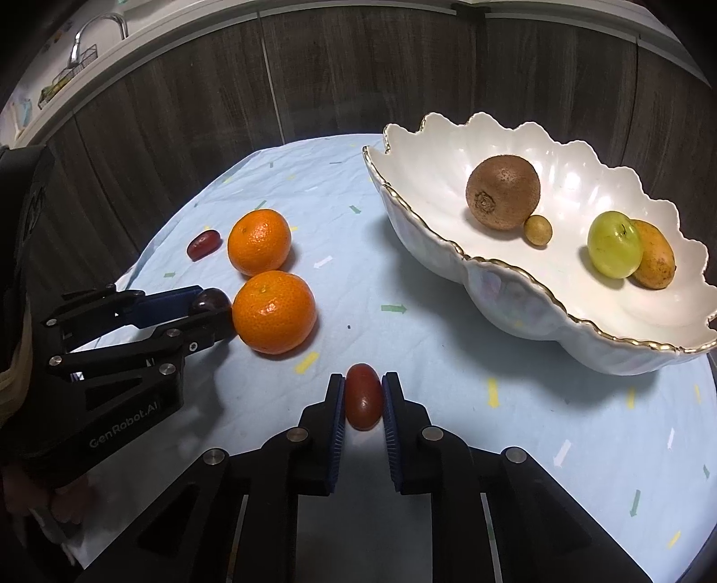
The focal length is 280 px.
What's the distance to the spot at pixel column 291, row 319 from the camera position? It's about 130 mm away.
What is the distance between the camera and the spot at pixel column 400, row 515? About 89 mm.
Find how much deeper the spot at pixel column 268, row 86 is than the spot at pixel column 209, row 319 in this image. I'd say 220 mm.
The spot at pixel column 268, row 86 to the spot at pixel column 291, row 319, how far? Roughly 479 mm.
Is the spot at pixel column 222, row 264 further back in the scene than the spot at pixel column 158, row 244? nope
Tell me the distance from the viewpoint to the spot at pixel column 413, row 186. Maybe 191 mm.
